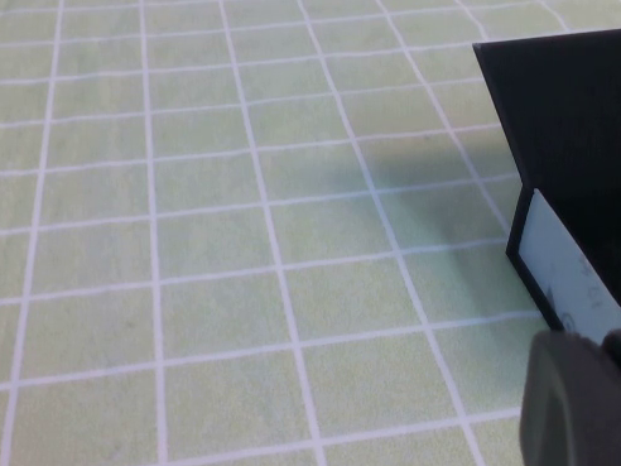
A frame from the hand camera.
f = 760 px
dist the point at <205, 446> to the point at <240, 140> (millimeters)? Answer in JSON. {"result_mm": 175}
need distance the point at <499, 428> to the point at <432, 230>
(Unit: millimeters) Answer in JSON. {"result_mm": 101}
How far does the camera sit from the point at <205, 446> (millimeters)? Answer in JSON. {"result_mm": 263}
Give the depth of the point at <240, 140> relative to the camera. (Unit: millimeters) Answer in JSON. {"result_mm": 389}
